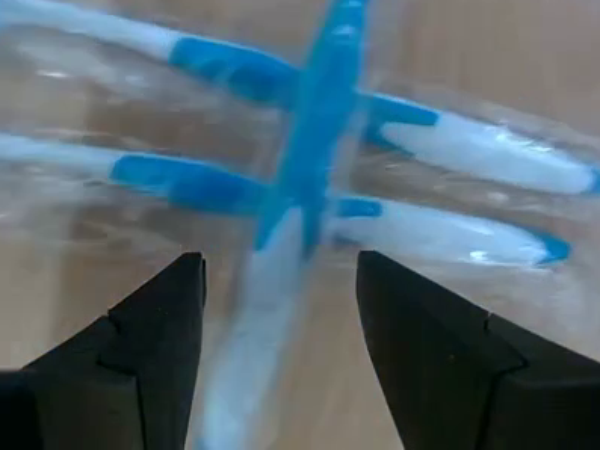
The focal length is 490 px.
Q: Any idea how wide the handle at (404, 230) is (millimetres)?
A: Around 13 mm
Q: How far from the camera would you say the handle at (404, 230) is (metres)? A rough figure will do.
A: Around 0.12 m
